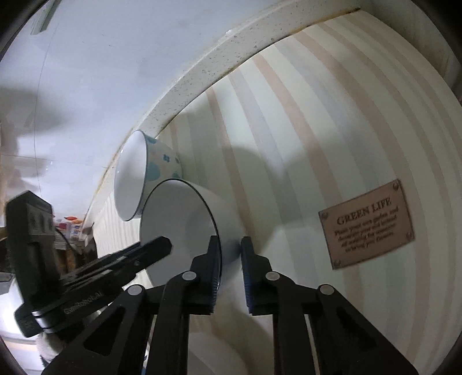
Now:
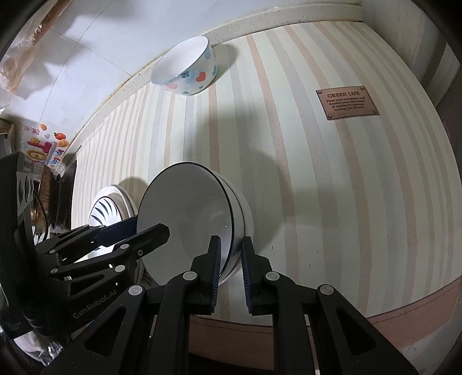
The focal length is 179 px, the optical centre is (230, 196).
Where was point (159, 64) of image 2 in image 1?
[119, 173]
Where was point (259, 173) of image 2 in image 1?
[254, 321]
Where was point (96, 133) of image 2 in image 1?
[102, 217]
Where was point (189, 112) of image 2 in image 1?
hidden
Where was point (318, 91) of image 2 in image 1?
[323, 209]
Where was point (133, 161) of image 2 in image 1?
hidden
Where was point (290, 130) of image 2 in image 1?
hidden
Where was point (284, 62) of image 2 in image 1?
[266, 145]
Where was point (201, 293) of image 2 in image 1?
on the gripper
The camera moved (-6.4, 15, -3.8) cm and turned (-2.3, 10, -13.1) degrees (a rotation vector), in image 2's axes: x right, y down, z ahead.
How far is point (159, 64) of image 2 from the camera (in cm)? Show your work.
In image 1: (119, 173)
Lens distortion: too large to triangulate
Depth ≈ 23.2 cm
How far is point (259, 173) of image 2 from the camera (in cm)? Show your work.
In image 1: (254, 321)
Lens distortion: too large to triangulate
Depth ≈ 19.6 cm
